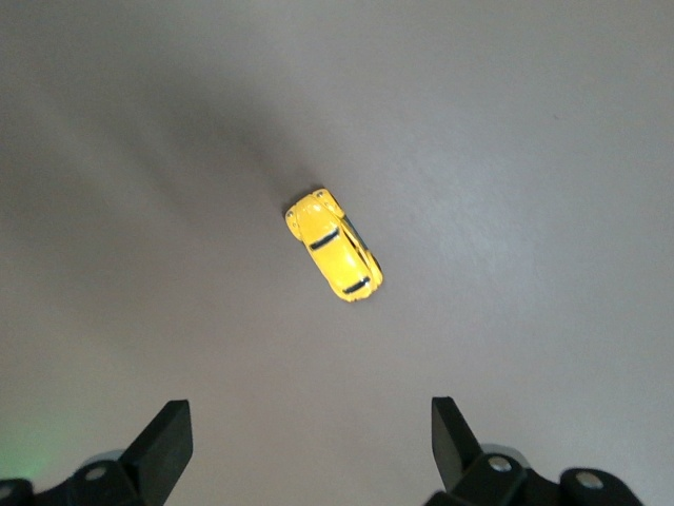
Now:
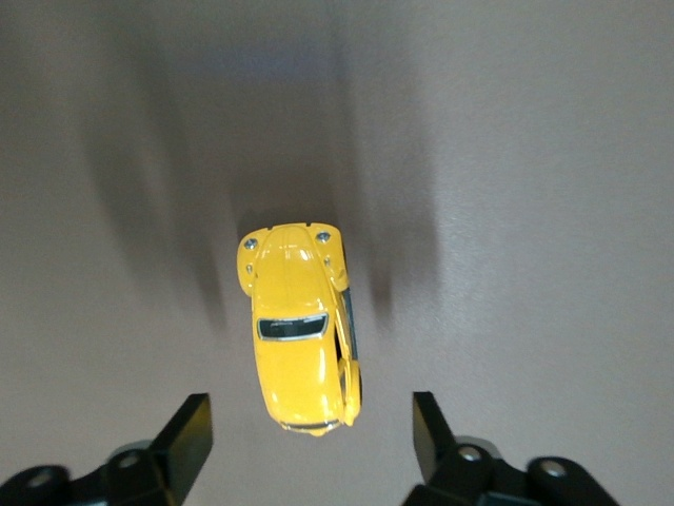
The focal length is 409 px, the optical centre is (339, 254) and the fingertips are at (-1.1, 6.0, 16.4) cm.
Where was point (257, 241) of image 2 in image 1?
[292, 212]
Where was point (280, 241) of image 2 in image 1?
[302, 207]
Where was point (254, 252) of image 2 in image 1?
[293, 217]
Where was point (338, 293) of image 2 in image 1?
[340, 218]
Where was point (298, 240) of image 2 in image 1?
[310, 202]
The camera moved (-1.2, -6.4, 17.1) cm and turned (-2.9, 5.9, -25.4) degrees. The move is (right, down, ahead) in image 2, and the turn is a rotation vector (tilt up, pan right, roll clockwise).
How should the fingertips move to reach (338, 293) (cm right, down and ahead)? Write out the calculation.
In image 1: (340, 218)
Lens distortion: small
With the camera's turn undone = (340, 218) rotated by (2.9, -5.9, 25.4) degrees = (319, 192)
Disparity in y = 192 - 293 = -101 px
Pixels from centre = 192 - 254 = -62 px
Depth = (focal length * move down - pixels from centre * move ahead) / disparity = (409 * (-6.4) - (-62) * 17.1) / (-101) = (-2617.6 - (-1060.2)) / (-101) = -1557.4 / (-101) = 15.4 cm
Right of the camera = (x - centre x) * depth / focal length = (338 - 339) * 15.4 / 409 = 0.0 cm
Down from the camera = (y - centre y) * depth / focal length = (293 - 254) * 15.4 / 409 = 1.5 cm
From the fingertips = (right, down, depth) - fingertips = (0.0, 1.5, 15.4) - (-1.1, 6.0, 16.4) = (1.1, -4.5, -1.0) cm
Between the fingers? no
